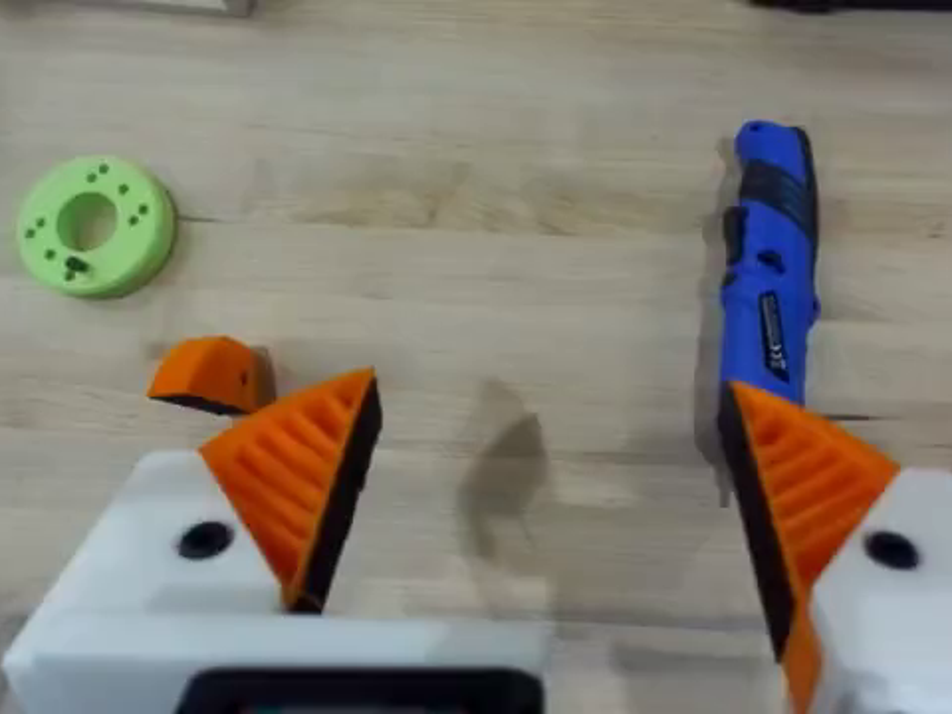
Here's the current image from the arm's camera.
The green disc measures 0.091 m across.
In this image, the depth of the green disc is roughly 0.443 m.
